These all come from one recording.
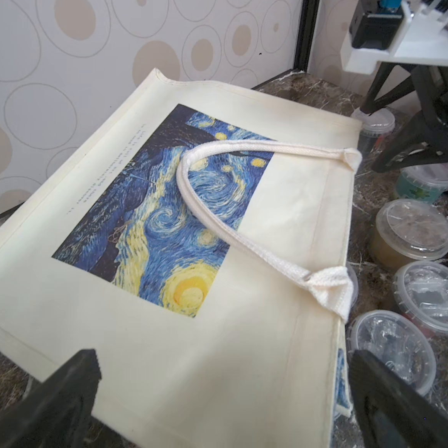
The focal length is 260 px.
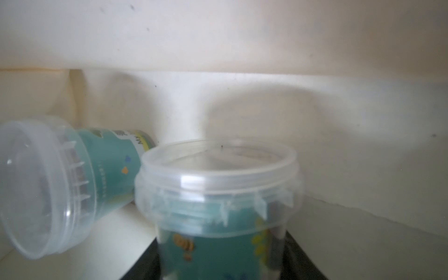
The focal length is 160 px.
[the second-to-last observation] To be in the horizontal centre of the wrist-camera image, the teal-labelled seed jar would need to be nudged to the left.
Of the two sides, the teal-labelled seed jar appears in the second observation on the left.
